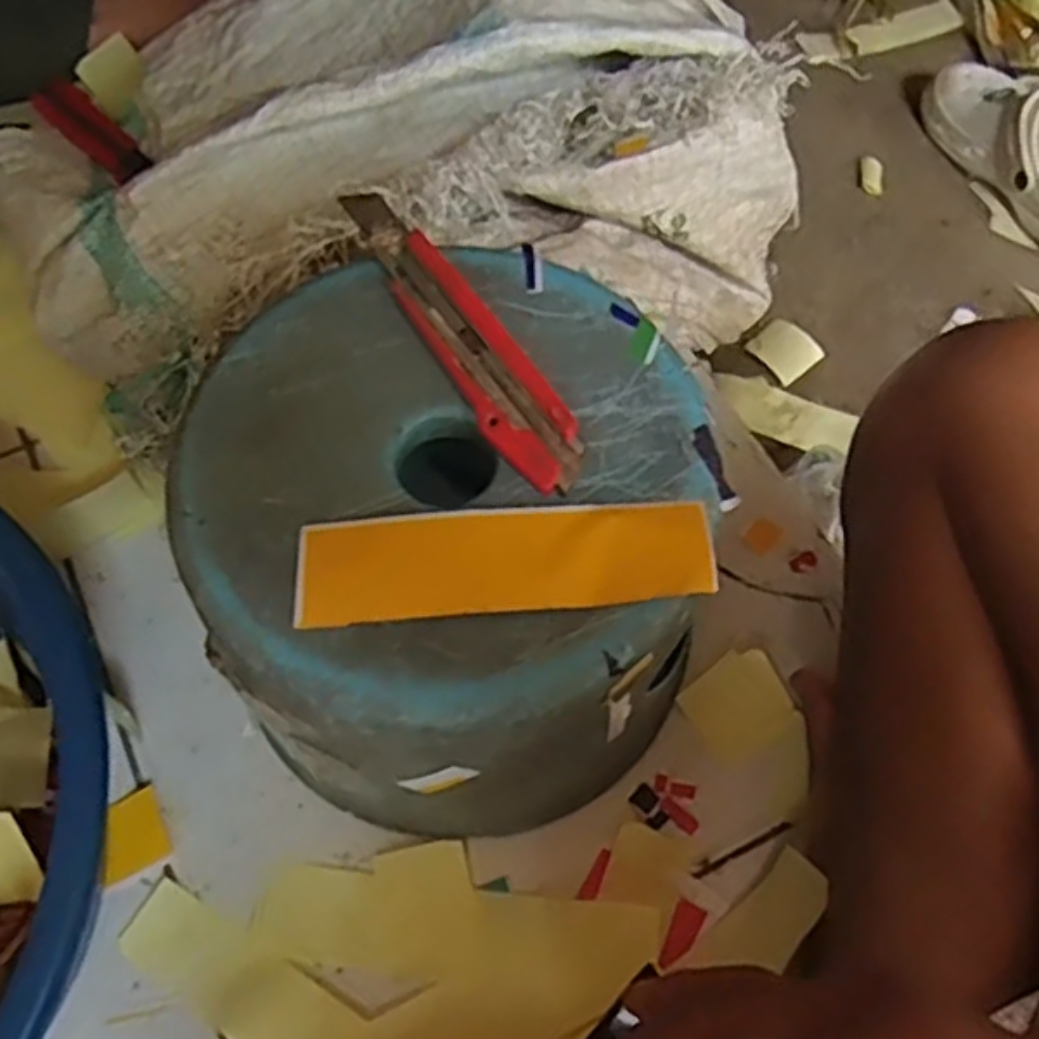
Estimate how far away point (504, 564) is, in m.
0.376
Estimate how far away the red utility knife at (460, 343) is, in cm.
42.3
